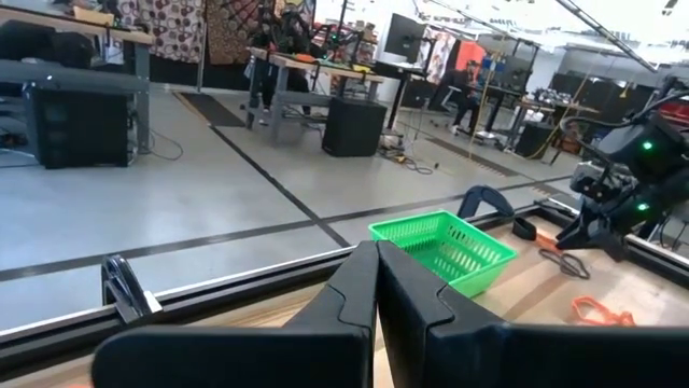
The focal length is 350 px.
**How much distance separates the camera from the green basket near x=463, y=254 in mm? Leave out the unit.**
452

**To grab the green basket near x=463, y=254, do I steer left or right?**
right

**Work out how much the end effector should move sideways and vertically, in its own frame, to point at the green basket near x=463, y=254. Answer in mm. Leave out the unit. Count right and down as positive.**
(140, 169)

